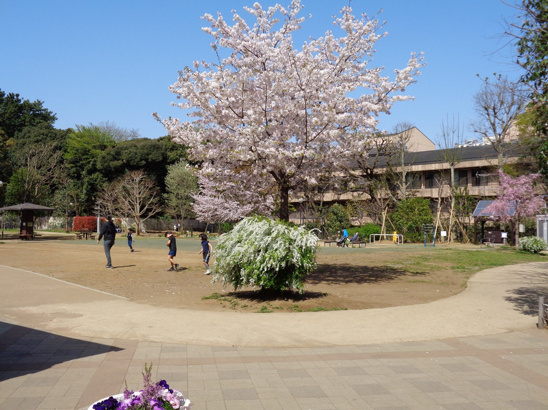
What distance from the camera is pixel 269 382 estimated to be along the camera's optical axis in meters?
5.20

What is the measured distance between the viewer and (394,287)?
13.3m

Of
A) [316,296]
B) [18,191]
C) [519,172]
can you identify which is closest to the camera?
[316,296]

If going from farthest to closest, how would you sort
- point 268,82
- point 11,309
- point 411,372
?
1. point 268,82
2. point 11,309
3. point 411,372

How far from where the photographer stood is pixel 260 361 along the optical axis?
6.05 meters

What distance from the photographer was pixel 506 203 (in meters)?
32.0

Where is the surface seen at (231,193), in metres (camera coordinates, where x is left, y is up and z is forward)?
(1.44, 0.39, 16.17)

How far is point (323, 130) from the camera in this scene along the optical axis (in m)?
14.4

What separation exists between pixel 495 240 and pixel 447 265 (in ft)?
58.1

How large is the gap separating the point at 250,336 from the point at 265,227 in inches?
137

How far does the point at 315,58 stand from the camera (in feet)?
47.6

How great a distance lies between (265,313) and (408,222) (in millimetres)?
31505

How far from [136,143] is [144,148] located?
168 centimetres

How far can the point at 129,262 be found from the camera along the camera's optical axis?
19.4m

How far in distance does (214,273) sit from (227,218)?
97.8 ft

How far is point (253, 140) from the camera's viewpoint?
1370 centimetres

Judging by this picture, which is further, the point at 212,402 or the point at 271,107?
the point at 271,107

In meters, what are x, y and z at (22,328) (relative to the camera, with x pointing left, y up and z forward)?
(3.94, -1.93, 7.47)

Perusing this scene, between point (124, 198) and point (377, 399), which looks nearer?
point (377, 399)

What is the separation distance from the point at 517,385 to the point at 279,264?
5384 mm

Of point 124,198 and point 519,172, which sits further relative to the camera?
point 124,198

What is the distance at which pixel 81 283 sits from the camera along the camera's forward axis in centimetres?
1319

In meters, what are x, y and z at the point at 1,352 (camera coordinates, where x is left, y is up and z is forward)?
(3.46, -1.87, 6.07)
